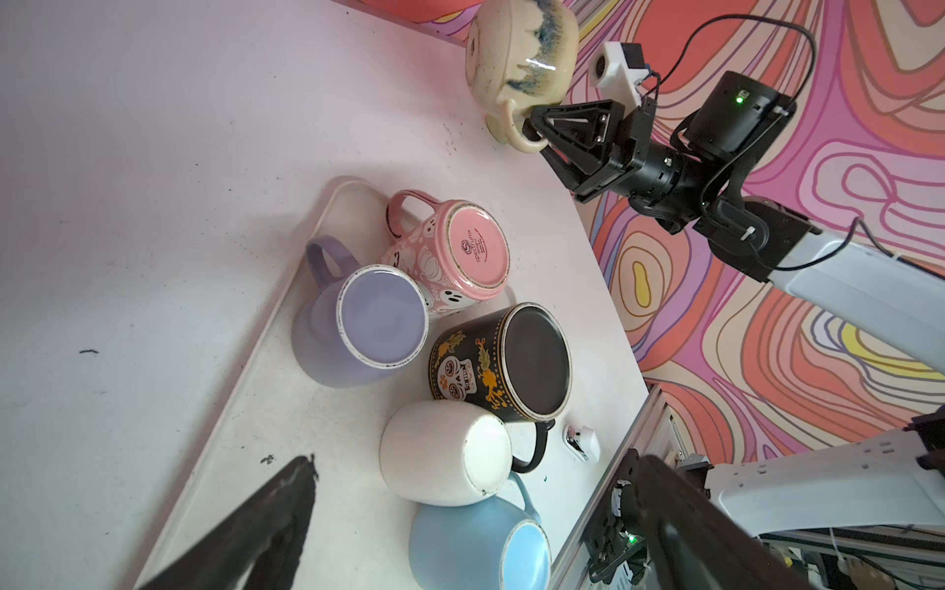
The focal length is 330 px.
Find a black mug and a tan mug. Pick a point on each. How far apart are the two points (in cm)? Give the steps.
Black mug: pixel (500, 361), depth ≈ 27.5 cm
Tan mug: pixel (523, 33), depth ≈ 27.6 cm
Difference across the image ≈ 25.7 cm
Depth difference = 27.6 - 27.5 = 0.1 cm
Distance = √(difference across the image² + depth difference²) = √(25.7² + 0.1²) = 25.7 cm
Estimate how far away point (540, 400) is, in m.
0.293
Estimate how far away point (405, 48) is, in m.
0.473
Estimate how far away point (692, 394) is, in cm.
69.2
